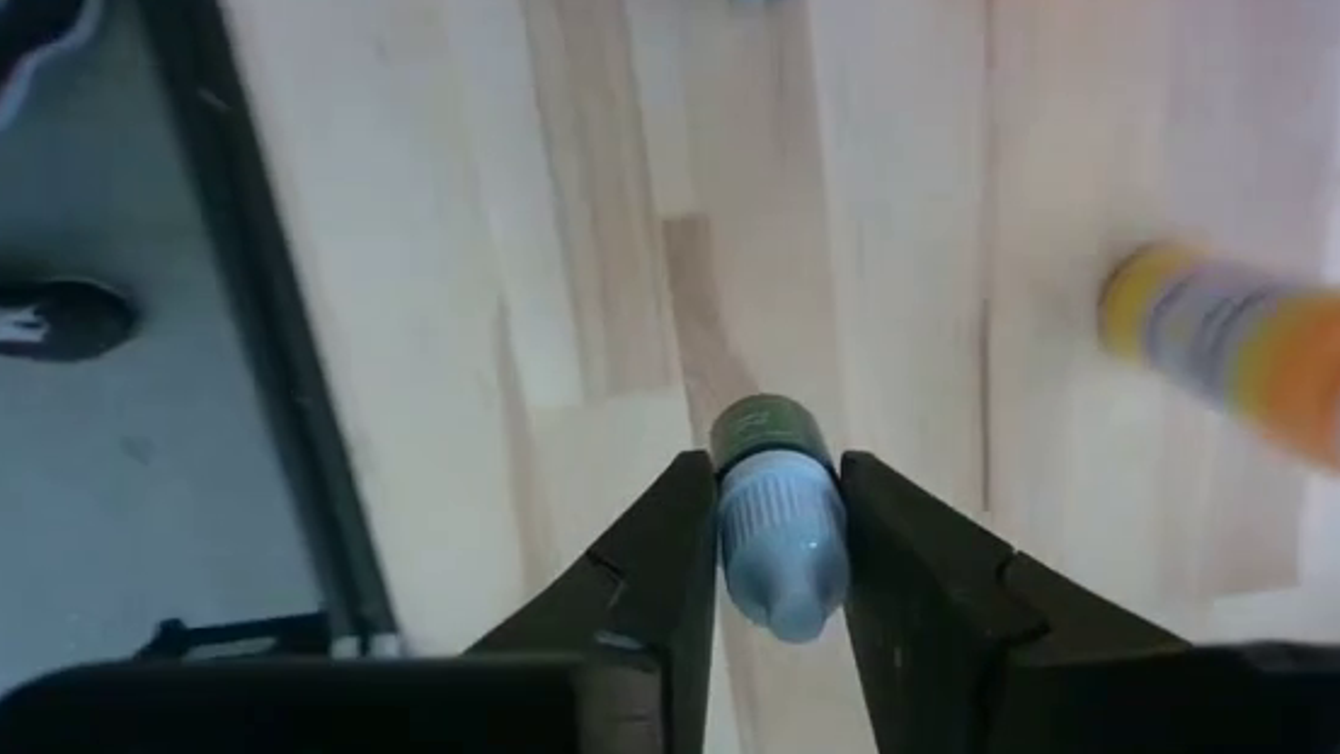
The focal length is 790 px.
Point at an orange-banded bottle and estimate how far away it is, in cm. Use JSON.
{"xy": [1302, 379], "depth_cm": 14.8}
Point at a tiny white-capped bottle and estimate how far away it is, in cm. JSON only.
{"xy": [776, 524], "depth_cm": 9.1}
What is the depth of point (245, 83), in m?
0.190
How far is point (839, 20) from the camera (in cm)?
19.0
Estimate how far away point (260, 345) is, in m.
0.209
